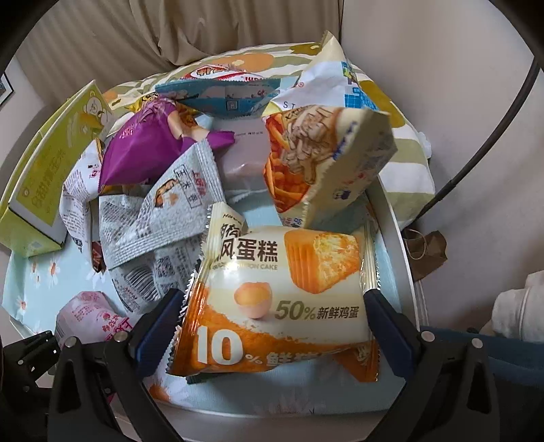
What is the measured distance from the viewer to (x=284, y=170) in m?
0.096

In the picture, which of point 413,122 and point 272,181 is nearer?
point 272,181

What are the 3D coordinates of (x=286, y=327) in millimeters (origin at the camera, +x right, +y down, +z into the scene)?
(6, 39, 78)

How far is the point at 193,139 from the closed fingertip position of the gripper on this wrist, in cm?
12.5

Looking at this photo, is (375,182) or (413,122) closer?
(375,182)

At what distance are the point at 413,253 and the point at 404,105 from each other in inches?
21.42

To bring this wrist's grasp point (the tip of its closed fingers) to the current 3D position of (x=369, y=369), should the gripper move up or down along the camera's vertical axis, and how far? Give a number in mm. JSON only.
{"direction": "down", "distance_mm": 39}

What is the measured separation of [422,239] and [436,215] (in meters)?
0.142

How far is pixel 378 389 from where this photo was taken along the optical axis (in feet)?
0.294

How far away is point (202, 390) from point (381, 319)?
0.124 meters

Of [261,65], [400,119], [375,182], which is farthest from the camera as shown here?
[261,65]

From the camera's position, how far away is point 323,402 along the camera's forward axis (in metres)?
0.095

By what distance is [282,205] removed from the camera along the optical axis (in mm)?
112

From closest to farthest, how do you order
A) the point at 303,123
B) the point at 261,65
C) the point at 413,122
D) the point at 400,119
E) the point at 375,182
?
the point at 303,123
the point at 375,182
the point at 400,119
the point at 413,122
the point at 261,65

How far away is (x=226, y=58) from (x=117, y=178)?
3.002ft

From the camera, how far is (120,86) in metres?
0.801

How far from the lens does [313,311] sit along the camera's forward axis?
0.081 m

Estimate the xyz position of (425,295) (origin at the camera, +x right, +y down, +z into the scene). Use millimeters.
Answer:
(599, 252, 623)

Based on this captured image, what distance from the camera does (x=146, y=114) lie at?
0.412 ft

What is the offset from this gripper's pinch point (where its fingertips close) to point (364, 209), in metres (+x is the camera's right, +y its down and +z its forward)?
(0.064, -0.052, 0.006)

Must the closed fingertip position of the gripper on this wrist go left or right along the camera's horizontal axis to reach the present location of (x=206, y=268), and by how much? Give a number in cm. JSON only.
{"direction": "left", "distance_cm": 3.0}

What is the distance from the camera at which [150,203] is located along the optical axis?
0.381ft

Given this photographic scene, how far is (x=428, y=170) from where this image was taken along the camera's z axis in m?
0.396

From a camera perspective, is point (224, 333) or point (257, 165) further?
point (257, 165)

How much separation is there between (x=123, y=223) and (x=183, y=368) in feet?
0.331

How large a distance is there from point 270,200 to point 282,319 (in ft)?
0.346

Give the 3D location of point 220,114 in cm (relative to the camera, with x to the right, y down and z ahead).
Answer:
(-5.3, -11.9, 18.6)
